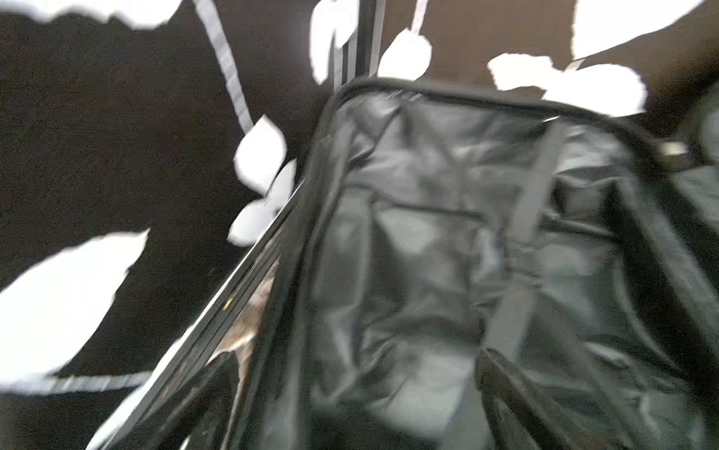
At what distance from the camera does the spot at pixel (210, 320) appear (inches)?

In this image, the depth of the spot at pixel (210, 320) is roughly 11.0 inches.

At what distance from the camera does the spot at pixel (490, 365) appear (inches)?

The spot at pixel (490, 365) is at a depth of 3.3 inches.

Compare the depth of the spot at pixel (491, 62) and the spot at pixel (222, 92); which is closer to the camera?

Of the spot at pixel (491, 62) and the spot at pixel (222, 92), the lower depth value goes to the spot at pixel (222, 92).

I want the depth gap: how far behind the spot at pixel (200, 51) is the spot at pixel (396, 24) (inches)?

The depth of the spot at pixel (396, 24) exceeds that of the spot at pixel (200, 51) by 8.0 inches.

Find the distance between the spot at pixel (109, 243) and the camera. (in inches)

The spot at pixel (109, 243) lies at roughly 7.3 inches from the camera.

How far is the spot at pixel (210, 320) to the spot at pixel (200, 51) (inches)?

Going straight from the spot at pixel (210, 320) to the spot at pixel (200, 51) covers 9.7 inches.

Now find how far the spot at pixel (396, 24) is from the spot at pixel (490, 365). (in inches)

The estimated distance from the spot at pixel (396, 24) to the spot at pixel (490, 365) is 18.1 inches.

